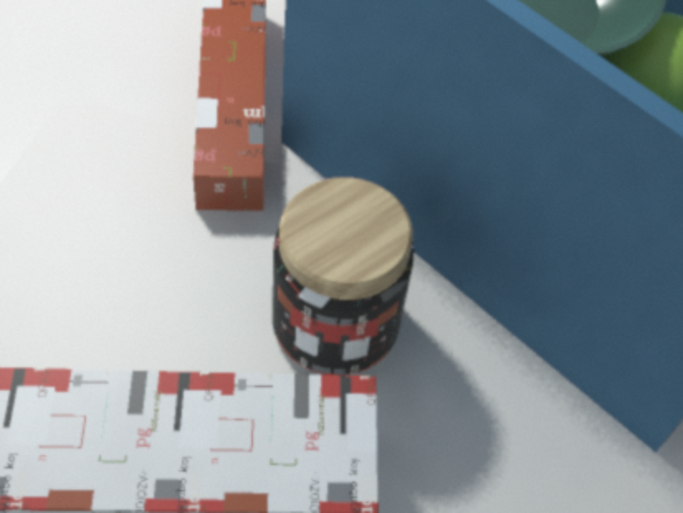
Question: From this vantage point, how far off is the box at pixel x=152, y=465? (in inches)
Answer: 20.5 inches

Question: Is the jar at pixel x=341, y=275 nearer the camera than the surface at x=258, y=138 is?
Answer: yes

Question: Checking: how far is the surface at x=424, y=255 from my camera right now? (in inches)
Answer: 26.4 inches

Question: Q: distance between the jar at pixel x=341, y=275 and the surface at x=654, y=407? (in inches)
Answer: 7.3 inches

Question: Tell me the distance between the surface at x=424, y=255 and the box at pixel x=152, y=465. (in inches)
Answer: 8.9 inches

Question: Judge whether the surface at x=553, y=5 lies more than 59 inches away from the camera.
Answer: no

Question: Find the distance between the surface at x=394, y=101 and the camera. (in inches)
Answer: 23.3 inches

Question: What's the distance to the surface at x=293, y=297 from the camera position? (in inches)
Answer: 22.4 inches

